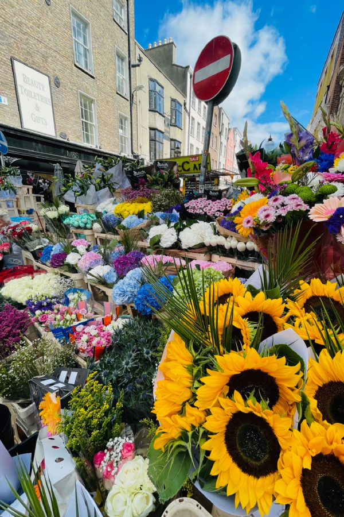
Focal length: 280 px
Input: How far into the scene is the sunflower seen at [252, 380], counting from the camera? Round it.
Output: That's 0.49 m.
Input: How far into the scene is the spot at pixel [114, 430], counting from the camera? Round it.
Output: That's 0.88 m.
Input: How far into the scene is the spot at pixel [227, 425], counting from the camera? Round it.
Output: That's 0.48 m.
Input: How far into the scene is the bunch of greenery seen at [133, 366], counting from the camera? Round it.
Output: That's 1.02 m.
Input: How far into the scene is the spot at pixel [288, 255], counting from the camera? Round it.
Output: That's 0.65 m.
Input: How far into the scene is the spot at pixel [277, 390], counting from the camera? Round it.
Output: That's 0.49 m.
